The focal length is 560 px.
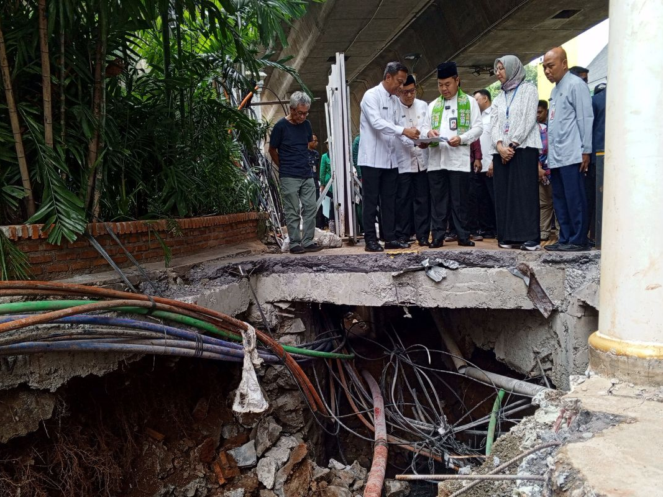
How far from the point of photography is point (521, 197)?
14.9ft

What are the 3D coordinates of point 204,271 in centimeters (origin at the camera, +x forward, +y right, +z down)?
(439, -100, 18)

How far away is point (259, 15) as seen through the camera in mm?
4535

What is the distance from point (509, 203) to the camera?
4.63m

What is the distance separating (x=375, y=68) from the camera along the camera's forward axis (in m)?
11.6

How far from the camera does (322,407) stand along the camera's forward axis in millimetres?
4800

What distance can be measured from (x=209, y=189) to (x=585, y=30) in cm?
666

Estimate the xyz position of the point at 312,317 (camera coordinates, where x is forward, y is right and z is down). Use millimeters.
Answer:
(5448, -182, 668)

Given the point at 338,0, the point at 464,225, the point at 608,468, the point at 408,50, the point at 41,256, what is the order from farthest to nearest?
the point at 408,50
the point at 338,0
the point at 464,225
the point at 41,256
the point at 608,468

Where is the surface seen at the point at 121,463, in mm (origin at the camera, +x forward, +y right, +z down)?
(3646, -1372, 1402)

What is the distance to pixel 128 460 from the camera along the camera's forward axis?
12.1ft

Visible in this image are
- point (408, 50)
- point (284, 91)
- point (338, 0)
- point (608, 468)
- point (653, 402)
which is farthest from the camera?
point (284, 91)

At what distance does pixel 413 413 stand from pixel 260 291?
1944mm

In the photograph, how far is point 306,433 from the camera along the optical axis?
4963 millimetres

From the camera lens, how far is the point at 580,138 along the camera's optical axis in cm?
419

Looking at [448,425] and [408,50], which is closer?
[448,425]

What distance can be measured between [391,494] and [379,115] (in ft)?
10.5

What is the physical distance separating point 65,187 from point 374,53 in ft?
27.4

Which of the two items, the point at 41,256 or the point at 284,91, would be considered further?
the point at 284,91

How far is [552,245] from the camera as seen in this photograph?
14.1 ft

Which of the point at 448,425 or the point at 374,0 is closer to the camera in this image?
the point at 448,425

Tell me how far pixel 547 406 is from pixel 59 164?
3.03m

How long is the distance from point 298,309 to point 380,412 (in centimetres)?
116
